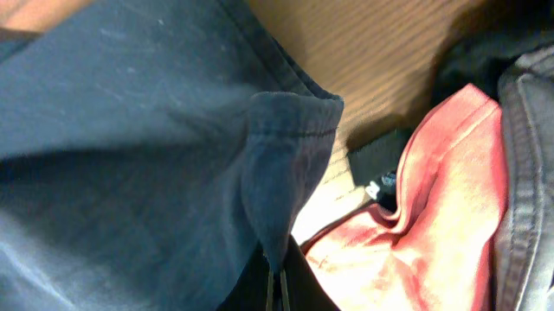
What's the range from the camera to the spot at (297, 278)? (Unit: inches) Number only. 2.5
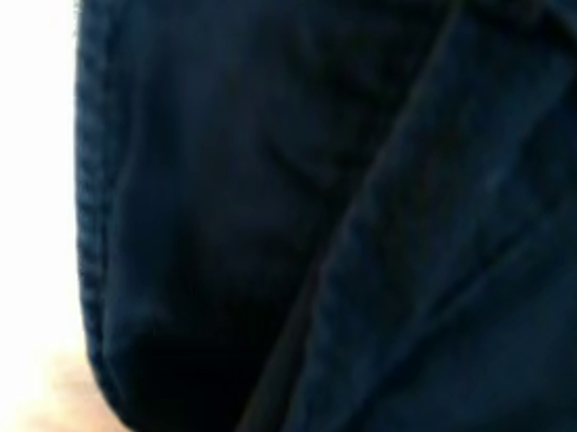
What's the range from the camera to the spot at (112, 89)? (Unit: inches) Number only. 3.2
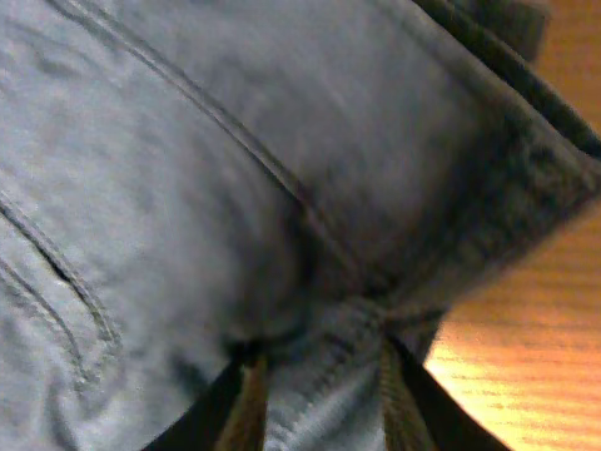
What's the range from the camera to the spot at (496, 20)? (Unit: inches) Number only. 4.1
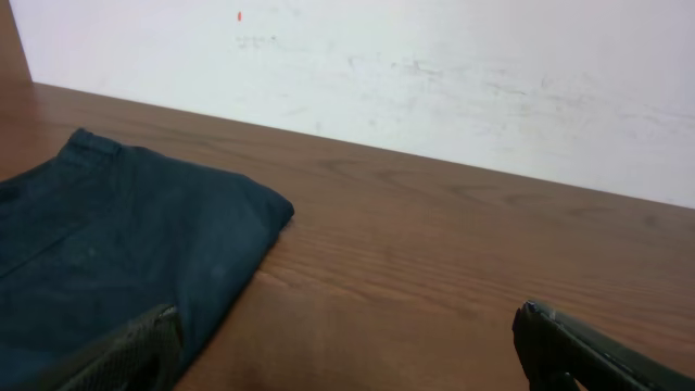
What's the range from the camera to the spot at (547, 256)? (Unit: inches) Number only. 17.0
